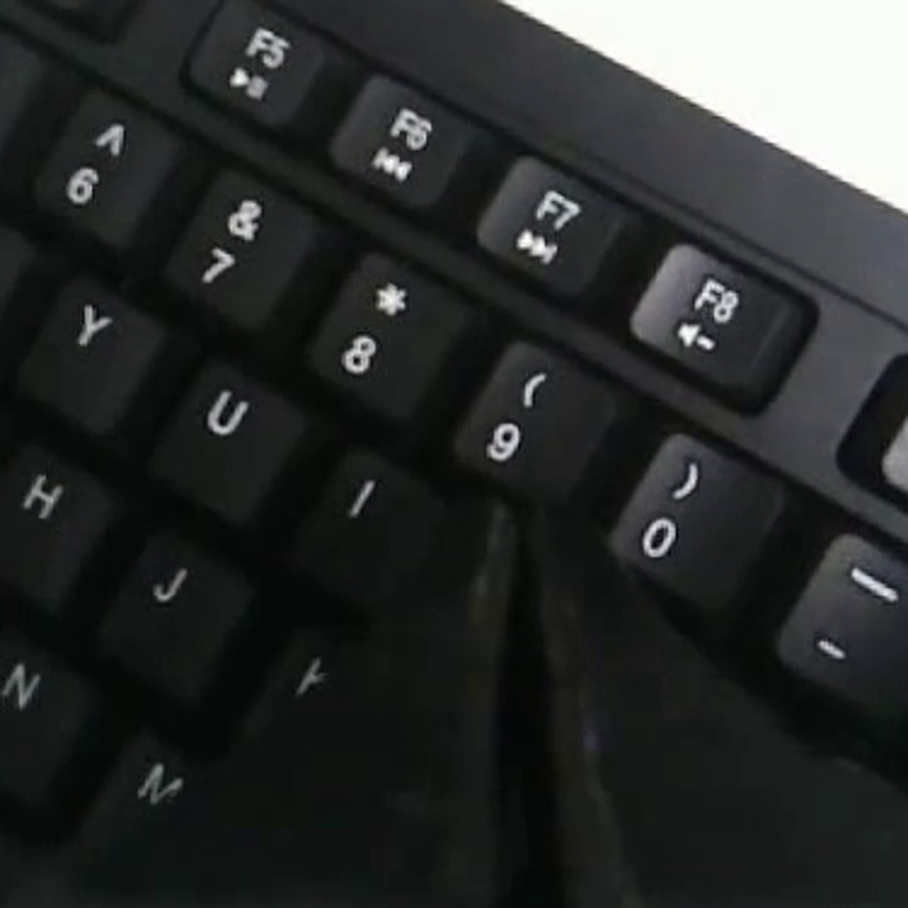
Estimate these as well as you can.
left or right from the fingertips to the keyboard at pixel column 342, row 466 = Left.
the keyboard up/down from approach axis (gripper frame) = Up by 0.013 m.
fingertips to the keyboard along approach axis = 0.015 m.
